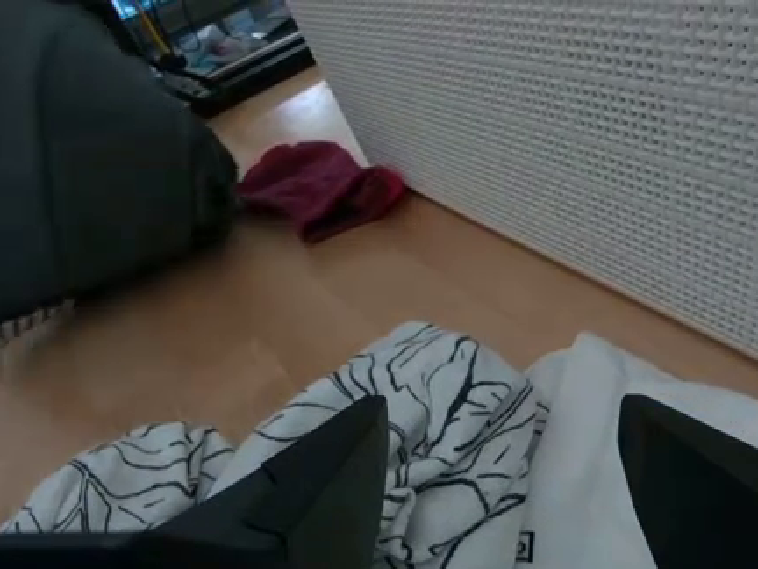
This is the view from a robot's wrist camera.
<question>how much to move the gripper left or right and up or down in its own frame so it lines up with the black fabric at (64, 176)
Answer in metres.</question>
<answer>left by 0.216 m / up by 0.021 m</answer>
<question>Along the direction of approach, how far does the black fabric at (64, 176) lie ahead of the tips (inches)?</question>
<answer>8.3 in</answer>
